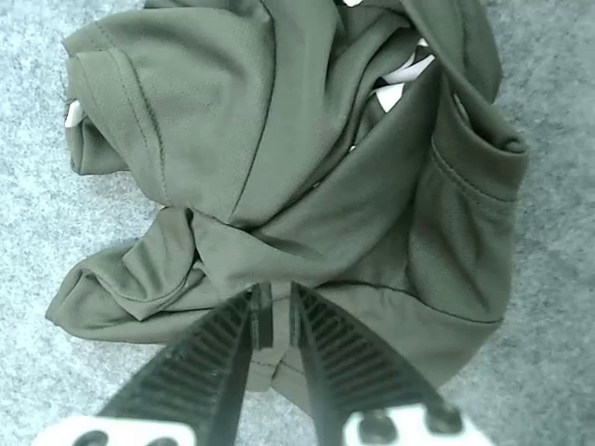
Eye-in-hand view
Quick one: depth of pixel (120, 76) (millimeters)? Tell me briefly. Depth: 163 mm.
Distance of pixel (492, 163) from the lens (millimeters)? Tell me briefly. It's about 139 mm away.
Pixel (46, 135): less than 500 mm from camera? yes
What distance separates pixel (272, 121) from the camera (millimeters)? Tell me briefly. Somewhere near 160 mm.
Say how far pixel (120, 76) is from pixel (578, 98). (Unit: millimeters) Tell me briefly. Somewhere around 194 mm.
Along the viewing direction, how far away is pixel (578, 98) (millimeters)? Tell me briefly. Somewhere near 186 mm.
